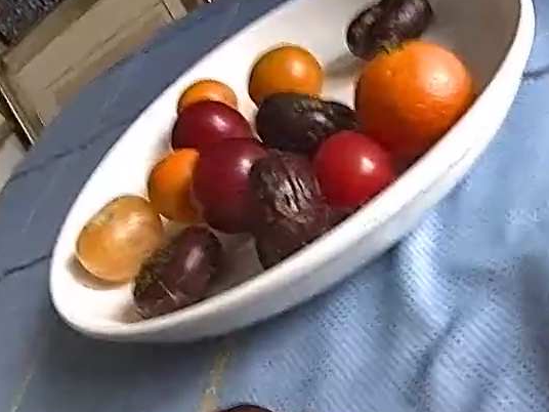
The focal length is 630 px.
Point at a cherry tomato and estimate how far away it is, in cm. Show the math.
Pixel: (351, 167)
Edge pixels: (321, 186), (384, 148)
Size in the image = √((384 - 321)² + (186 - 148)²) = 74 px
Actual size ≈ 2.6 cm
Depth = focal length × actual size / size in the image = 630 × 2.6 / 74 = 22.1 cm
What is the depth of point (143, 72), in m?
0.611
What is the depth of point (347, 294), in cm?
22.0
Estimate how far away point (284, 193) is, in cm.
20.1
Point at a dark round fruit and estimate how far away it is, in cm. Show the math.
Pixel: (220, 191)
Edge pixels: (218, 230), (233, 140)
Size in the image = √((233 - 218)² + (230 - 140)²) = 91 px
Actual size ≈ 3.6 cm
Depth = focal length × actual size / size in the image = 630 × 3.6 / 91 = 24.9 cm
